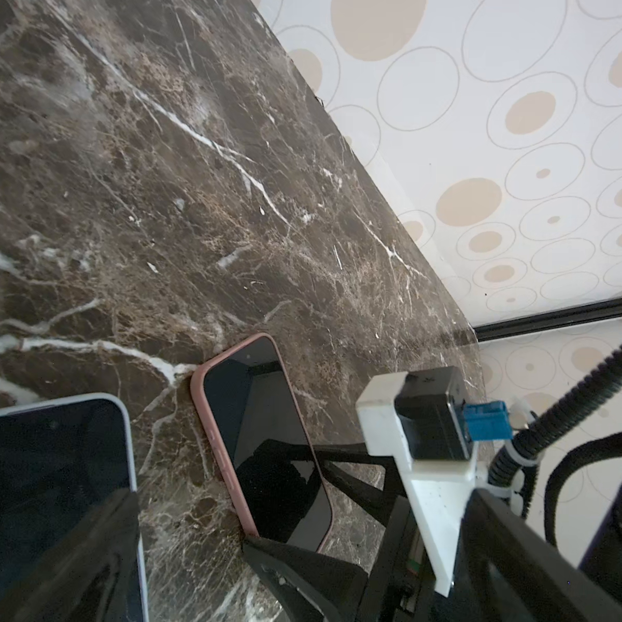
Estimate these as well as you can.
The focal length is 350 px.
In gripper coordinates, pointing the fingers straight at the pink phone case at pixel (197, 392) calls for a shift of 5.5 centimeters to the left and 3.9 centimeters down.
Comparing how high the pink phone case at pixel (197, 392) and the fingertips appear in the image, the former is higher.
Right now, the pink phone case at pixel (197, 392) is 11.8 centimeters from the gripper tips.
